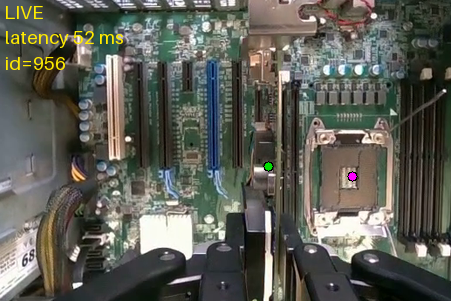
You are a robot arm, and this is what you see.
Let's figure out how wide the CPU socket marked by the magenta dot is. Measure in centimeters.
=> 7.7
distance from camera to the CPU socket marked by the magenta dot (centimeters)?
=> 29.5
